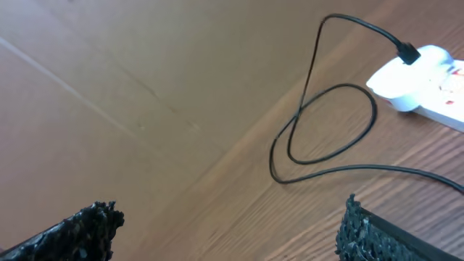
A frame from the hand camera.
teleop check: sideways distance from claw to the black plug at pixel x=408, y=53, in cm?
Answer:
My estimate is 18.2 cm to the right.
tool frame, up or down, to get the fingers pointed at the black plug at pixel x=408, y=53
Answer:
It's up in the gripper's frame.
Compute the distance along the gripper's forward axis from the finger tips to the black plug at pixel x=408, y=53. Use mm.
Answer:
179 mm ahead.
